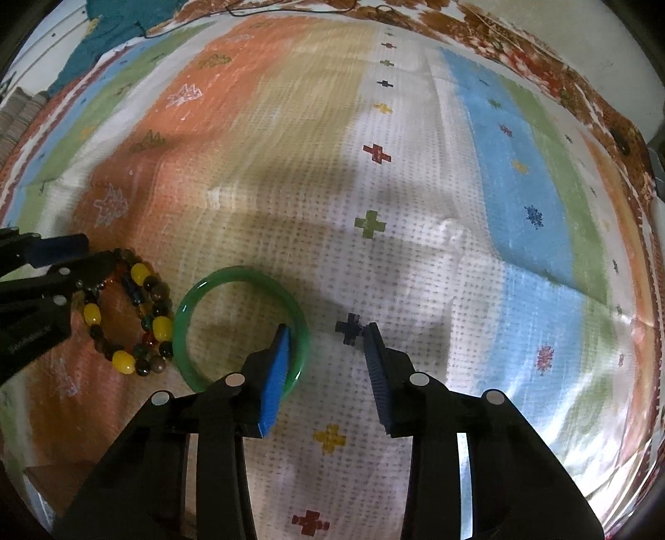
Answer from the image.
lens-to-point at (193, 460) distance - 9.4 cm
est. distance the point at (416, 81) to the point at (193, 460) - 36.2 cm
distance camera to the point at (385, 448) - 10.3 cm
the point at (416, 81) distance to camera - 20.4 cm
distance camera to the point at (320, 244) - 13.5 cm
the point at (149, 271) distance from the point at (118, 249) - 3.6 cm
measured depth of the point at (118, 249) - 12.7 cm
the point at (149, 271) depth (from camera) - 12.5 cm
